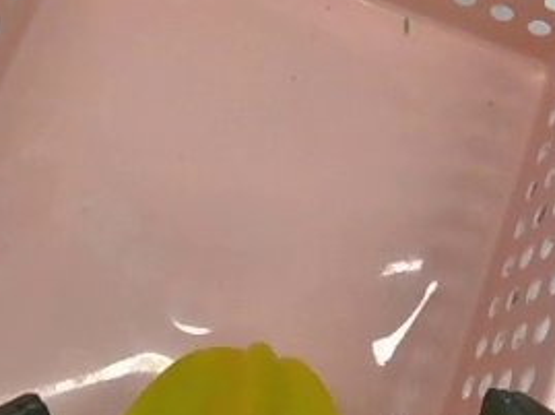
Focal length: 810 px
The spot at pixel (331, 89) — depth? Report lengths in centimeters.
31.3 cm
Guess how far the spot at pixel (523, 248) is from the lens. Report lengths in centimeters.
26.8 cm
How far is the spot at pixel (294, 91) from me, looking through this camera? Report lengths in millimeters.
311 mm
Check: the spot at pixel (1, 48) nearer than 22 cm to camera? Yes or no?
No
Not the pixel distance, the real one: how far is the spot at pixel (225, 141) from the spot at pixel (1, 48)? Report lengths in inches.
3.3 in
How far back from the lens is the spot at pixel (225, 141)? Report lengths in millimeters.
304 mm
